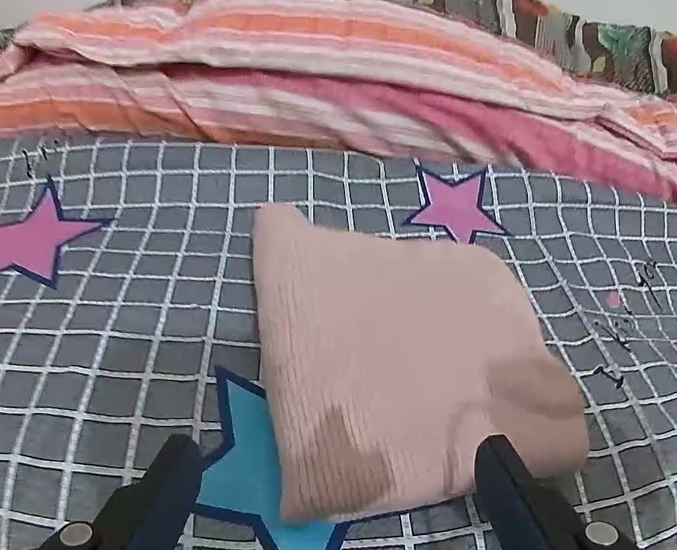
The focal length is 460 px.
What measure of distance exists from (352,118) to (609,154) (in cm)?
33.4

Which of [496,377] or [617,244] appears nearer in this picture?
[496,377]

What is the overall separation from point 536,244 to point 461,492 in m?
0.333

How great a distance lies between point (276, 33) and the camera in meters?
0.477

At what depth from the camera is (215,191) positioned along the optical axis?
482 millimetres

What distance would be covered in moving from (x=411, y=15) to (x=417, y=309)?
0.407 meters

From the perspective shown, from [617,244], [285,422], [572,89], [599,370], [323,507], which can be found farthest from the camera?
[572,89]

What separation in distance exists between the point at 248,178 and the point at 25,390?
313mm

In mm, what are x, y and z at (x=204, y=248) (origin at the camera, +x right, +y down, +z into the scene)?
(-130, -27, 434)

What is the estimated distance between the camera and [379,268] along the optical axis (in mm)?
362

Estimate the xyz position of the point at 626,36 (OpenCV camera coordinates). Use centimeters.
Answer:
(45.0, -39.4, 55.1)

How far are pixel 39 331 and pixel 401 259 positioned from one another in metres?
0.306

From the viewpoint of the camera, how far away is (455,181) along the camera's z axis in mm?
509

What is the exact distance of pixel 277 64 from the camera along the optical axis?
1.557ft

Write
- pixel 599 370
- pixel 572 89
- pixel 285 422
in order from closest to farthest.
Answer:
pixel 285 422 → pixel 599 370 → pixel 572 89

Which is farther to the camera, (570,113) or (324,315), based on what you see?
(570,113)

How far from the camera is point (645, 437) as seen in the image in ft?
0.936

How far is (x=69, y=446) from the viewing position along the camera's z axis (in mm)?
244

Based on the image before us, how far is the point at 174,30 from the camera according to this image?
49.3 centimetres

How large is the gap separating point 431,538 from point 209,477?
0.137 m

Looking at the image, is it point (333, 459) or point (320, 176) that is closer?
point (333, 459)

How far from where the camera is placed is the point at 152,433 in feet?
0.866

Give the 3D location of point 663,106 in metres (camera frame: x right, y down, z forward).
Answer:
(0.480, -0.266, 0.527)
